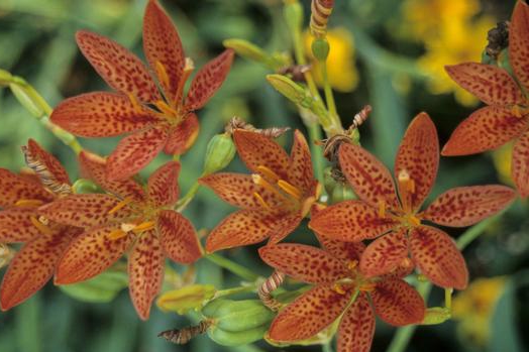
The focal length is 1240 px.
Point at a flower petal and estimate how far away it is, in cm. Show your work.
Pixel: (102, 115)
Edge pixels: (51, 113), (157, 117)
Size in the image = √((157 - 51)² + (117 - 113)²) = 106 px
Actual size ≈ 2.9 cm
Depth = focal length × actual size / size in the image = 1240 × 2.9 / 106 = 33.9 cm
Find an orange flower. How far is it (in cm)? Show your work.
Pixel: (407, 208)
Edge pixels: (326, 208), (496, 212)
Size in the image = √((496 - 326)² + (212 - 208)²) = 170 px
Actual size ≈ 4.4 cm
Depth = focal length × actual size / size in the image = 1240 × 4.4 / 170 = 32.1 cm
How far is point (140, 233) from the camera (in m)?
0.338
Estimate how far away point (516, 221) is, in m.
0.499
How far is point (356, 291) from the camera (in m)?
0.328
